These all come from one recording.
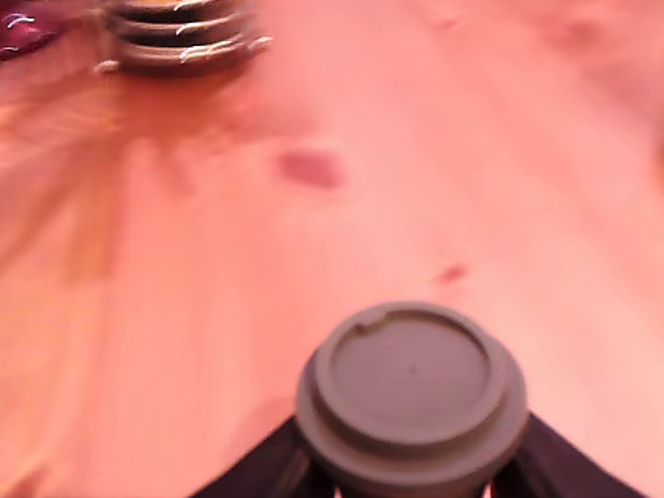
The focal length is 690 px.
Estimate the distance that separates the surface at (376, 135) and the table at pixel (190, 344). Roughly 14.5 cm.
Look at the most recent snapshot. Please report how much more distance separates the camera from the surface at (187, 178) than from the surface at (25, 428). It's 10.0 cm farther away.
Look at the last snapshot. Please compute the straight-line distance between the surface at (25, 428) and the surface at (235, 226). I get 10.2 cm.
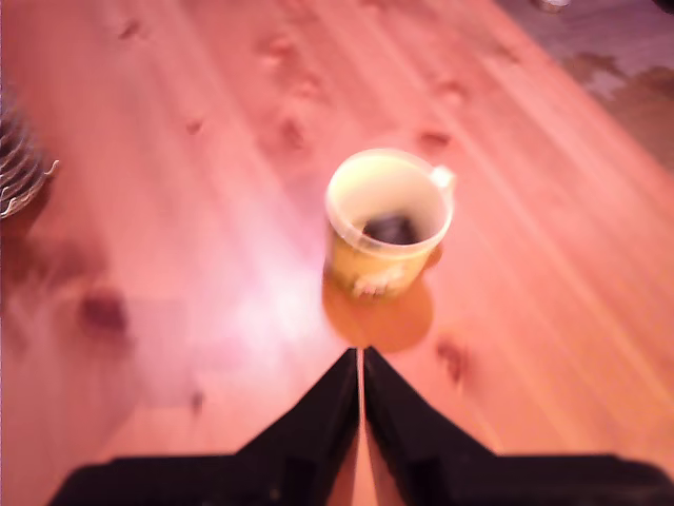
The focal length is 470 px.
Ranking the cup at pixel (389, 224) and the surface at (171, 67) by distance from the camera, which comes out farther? The farther one is the surface at (171, 67).
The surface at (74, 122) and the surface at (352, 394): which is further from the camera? My answer is the surface at (74, 122).
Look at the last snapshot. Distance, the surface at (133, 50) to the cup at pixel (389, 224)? Looks like 31.9 cm.
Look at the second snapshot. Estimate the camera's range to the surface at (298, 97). That's 45.6 cm.
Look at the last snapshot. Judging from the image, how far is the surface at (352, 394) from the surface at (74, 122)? They're about 40.5 cm apart.
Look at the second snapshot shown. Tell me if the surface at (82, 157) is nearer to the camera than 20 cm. nope
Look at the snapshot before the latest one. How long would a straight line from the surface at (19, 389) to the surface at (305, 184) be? It's about 13.1 cm.
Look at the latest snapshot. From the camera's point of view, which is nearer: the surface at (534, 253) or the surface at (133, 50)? It's the surface at (534, 253).
